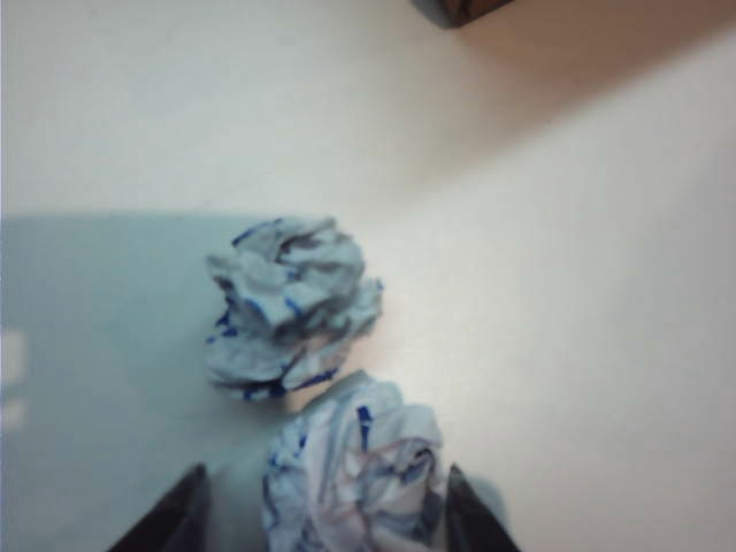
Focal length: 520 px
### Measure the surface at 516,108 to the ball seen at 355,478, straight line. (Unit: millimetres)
93 millimetres

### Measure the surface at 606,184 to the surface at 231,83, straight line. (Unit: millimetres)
93 millimetres

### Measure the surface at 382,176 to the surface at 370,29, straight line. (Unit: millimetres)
36 millimetres

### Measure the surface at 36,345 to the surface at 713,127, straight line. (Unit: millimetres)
168 millimetres

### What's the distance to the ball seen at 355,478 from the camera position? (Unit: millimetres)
92 millimetres

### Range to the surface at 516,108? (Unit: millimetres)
128 millimetres

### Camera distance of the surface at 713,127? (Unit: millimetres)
132 millimetres

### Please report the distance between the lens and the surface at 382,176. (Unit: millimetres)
123 millimetres

